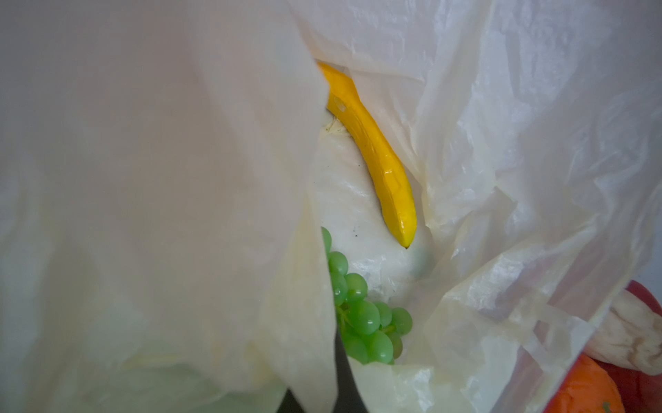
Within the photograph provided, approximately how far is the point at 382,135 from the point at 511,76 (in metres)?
0.087

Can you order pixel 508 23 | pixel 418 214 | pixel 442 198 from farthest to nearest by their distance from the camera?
pixel 418 214, pixel 442 198, pixel 508 23

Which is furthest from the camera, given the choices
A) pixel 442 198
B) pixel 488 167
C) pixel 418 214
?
pixel 418 214

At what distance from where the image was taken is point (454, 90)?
0.151 m

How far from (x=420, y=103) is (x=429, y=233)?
0.387 ft

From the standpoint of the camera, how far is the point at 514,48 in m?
0.137

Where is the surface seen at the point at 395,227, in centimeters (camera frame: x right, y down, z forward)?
(5.9, 2.1, 18.9)

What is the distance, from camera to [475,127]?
0.155m

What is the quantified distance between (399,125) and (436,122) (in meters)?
0.027

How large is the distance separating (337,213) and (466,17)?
14.5cm

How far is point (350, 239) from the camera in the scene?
0.645 ft

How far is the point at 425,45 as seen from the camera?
0.448ft

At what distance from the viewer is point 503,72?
0.468 feet

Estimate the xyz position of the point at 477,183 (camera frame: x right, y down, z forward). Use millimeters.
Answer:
(113, -11, 171)

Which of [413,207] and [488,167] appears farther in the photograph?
[413,207]

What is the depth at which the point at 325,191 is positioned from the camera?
0.661ft

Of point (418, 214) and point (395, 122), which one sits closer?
point (395, 122)

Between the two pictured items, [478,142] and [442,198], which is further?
[442,198]

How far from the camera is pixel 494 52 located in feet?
0.455

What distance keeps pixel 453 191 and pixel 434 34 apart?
0.103m

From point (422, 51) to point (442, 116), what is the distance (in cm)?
4.3

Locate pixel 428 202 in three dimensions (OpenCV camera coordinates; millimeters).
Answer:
(87, 2, 193)

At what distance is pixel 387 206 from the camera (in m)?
0.190
